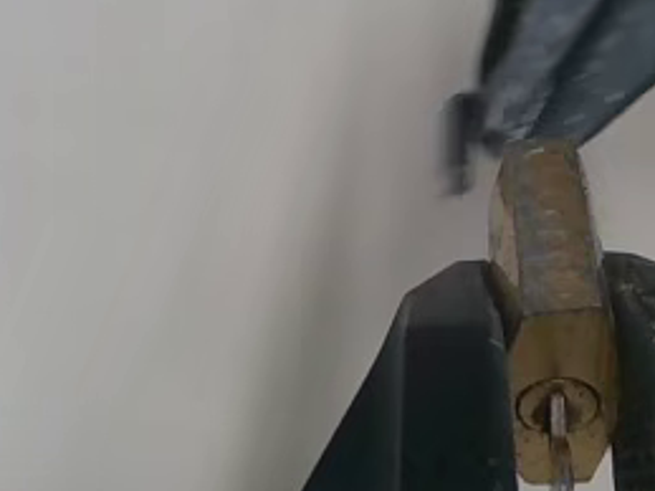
the brass padlock seen at (x=547, y=302) depth value: 9 centimetres
the spot at (x=99, y=254) depth (from camera): 27 centimetres
more remote of the spot at (x=319, y=26) and the spot at (x=180, y=183): the spot at (x=319, y=26)
the spot at (x=77, y=307) distance from lens: 25 centimetres
the spot at (x=180, y=183)–the brass padlock seen at (x=547, y=302) distance: 21 centimetres
measured depth of the spot at (x=183, y=307): 26 centimetres
camera range to the spot at (x=251, y=350): 25 centimetres
depth at the spot at (x=251, y=428): 23 centimetres
